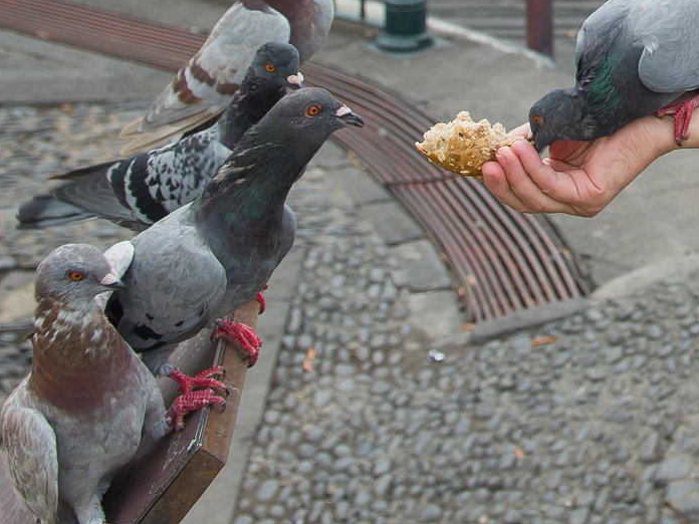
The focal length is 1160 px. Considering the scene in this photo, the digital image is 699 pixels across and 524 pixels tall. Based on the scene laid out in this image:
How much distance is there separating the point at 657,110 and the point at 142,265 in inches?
43.4

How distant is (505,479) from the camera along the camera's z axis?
11.6 feet

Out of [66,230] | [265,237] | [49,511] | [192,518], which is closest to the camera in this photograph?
[49,511]

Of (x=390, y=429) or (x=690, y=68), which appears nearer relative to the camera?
(x=690, y=68)

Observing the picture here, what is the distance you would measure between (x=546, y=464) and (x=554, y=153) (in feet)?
4.40

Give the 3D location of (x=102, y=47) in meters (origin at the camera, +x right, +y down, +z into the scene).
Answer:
(-1.40, -1.21, 6.57)

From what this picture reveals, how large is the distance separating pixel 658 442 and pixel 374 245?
155 cm

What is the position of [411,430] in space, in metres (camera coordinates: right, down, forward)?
(0.20, 0.54, 3.76)

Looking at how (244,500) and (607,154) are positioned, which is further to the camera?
(244,500)

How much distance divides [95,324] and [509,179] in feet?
2.66

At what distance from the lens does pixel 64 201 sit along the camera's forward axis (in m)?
3.18

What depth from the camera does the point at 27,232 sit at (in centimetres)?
478

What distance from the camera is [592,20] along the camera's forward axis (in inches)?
98.9

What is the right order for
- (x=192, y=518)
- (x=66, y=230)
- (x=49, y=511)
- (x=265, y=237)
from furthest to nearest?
(x=66, y=230) → (x=192, y=518) → (x=265, y=237) → (x=49, y=511)

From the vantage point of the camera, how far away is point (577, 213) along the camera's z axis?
2.17 metres

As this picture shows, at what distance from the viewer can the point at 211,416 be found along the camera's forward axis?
2.17 metres

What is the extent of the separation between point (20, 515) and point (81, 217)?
37.4 inches

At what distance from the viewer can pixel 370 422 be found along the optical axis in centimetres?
381

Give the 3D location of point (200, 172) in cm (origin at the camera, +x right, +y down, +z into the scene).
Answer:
(-37, -23, 292)

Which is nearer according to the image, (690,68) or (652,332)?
(690,68)

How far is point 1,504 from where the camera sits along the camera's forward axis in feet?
8.80

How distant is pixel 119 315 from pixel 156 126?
1283 mm

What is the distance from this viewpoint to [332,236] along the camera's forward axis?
15.6 feet
